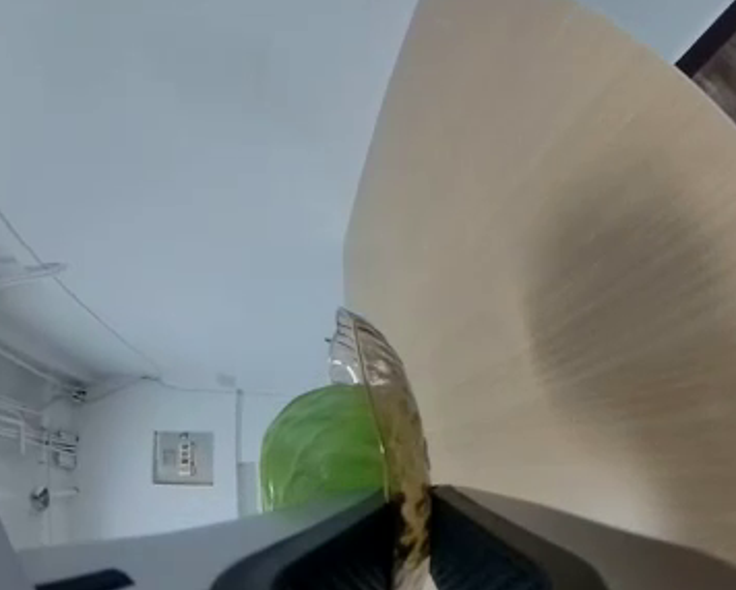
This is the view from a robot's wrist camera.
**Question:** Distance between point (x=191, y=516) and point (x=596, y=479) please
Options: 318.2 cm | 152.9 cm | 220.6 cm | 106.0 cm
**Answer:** 318.2 cm

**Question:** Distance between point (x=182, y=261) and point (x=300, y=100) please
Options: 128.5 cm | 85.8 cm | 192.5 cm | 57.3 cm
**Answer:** 85.8 cm

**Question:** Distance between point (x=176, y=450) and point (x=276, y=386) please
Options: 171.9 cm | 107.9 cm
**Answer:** 107.9 cm

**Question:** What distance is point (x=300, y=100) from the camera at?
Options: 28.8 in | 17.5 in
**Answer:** 28.8 in

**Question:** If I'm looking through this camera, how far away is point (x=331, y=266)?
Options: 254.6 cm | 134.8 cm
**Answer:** 134.8 cm

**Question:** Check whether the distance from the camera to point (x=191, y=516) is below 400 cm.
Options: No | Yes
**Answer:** Yes

